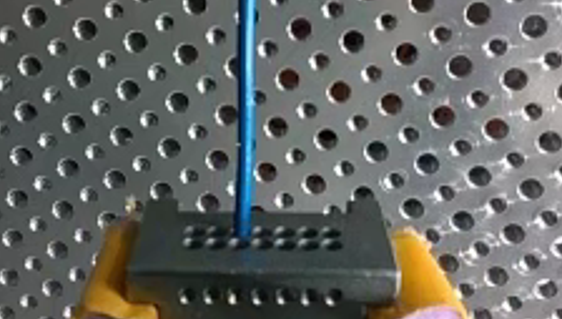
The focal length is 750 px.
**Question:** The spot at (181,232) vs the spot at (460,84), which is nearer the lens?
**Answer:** spot at (181,232)

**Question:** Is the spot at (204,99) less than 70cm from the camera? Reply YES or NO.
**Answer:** YES

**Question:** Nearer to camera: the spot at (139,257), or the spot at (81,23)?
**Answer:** spot at (139,257)

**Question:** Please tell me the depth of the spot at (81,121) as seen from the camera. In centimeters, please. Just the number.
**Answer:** 30.7

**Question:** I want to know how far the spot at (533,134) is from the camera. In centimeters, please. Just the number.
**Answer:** 28.6

